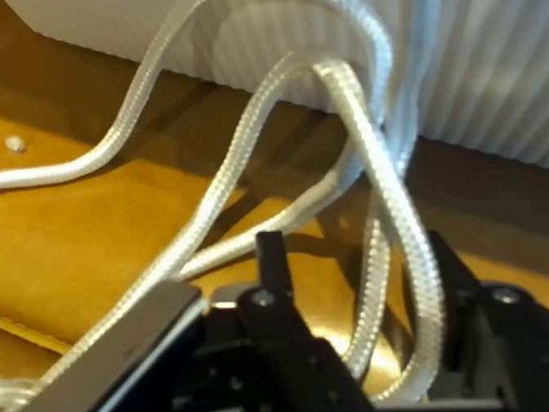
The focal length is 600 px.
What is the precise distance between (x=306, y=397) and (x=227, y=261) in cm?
11.0

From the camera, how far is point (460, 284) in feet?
0.44

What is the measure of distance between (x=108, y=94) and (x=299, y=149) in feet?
0.25

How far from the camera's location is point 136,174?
0.700 ft

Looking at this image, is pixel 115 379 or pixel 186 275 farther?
pixel 186 275

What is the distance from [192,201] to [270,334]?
0.346ft

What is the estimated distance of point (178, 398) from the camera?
0.377ft

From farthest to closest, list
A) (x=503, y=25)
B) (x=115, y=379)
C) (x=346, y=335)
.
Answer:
(x=346, y=335)
(x=503, y=25)
(x=115, y=379)

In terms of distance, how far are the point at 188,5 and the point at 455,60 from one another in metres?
0.08

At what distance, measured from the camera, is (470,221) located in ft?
0.65

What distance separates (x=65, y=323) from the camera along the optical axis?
19.5 centimetres

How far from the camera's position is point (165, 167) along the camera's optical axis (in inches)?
8.42

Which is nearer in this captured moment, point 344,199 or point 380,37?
point 380,37

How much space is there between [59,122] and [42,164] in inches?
0.71

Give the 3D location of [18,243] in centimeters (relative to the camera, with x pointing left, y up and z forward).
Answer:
(8.9, -1.3, 20.5)

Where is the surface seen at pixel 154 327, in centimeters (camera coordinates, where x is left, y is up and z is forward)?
(2.2, -2.2, 11.0)

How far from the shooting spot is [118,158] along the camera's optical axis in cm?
21.6

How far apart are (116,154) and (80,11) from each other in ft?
0.17

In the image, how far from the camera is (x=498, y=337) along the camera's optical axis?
106 millimetres

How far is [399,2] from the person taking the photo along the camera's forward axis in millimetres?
146

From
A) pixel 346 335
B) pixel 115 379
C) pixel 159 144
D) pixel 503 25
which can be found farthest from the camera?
pixel 159 144

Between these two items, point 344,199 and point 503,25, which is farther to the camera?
point 344,199

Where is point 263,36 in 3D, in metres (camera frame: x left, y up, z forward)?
(0.003, 0.051, 0.182)
